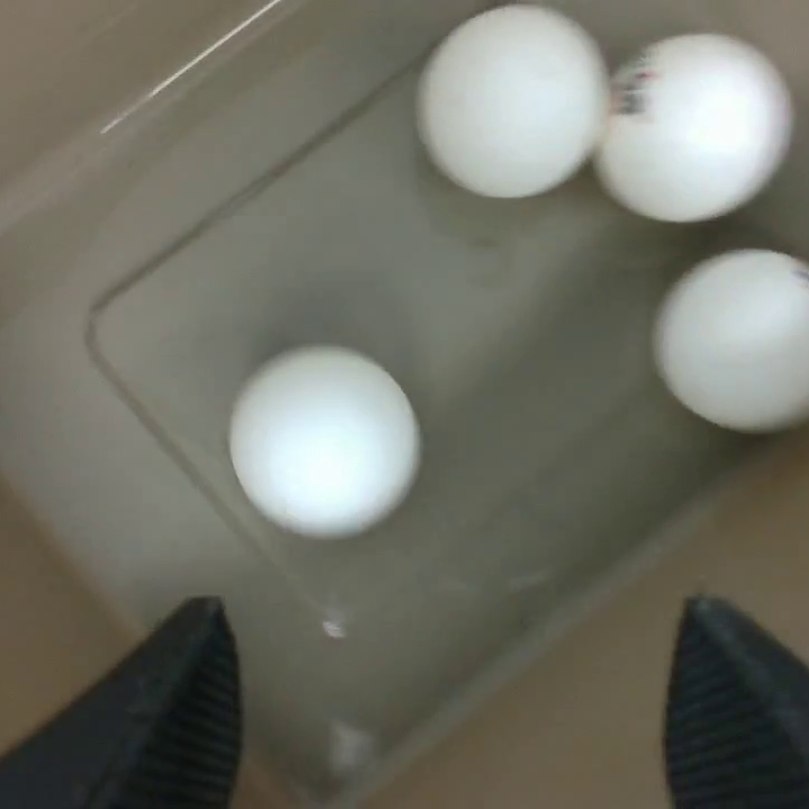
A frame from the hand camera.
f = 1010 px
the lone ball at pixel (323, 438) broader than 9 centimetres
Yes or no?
no
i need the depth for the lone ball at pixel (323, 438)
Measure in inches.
7.8 inches or so.
